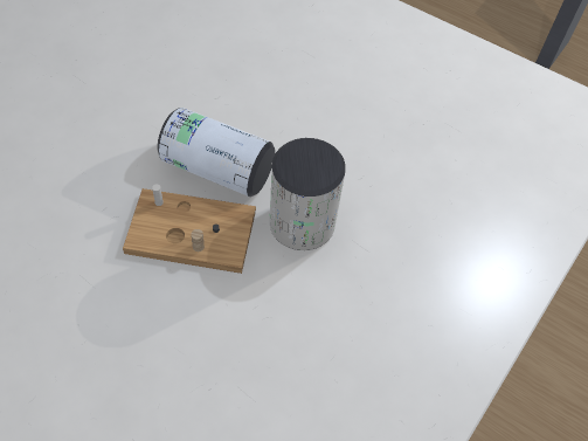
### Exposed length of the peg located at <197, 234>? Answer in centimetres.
2.6

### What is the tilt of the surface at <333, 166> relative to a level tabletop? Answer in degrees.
0

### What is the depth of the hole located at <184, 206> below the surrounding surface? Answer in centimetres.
0.5

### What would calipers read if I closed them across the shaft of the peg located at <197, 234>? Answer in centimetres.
1.3

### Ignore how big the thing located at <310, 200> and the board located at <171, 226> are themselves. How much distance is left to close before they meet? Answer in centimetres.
1.7

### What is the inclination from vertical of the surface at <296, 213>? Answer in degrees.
0

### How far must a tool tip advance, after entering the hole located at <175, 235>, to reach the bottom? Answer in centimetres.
0.8

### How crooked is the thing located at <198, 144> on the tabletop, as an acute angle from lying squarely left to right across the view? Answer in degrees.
25

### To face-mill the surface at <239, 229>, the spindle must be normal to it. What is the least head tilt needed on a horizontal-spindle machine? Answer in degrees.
90

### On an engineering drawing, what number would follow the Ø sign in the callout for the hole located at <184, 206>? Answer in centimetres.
1.5

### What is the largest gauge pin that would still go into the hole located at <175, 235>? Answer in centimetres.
2.1

